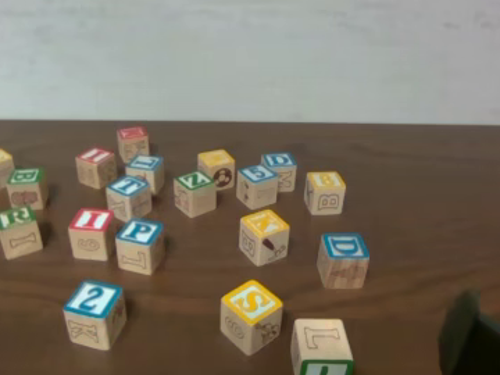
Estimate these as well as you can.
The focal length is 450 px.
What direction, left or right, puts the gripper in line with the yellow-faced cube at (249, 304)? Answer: right
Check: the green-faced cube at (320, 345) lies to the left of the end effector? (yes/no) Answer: no
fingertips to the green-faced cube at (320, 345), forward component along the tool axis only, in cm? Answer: around 12.7 centimeters
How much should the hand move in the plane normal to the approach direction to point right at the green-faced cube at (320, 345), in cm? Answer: right by 6.3 centimeters, then down by 11.7 centimeters
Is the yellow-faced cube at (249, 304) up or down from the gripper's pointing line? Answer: down
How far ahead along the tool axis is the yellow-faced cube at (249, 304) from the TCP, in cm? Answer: around 15.5 centimeters
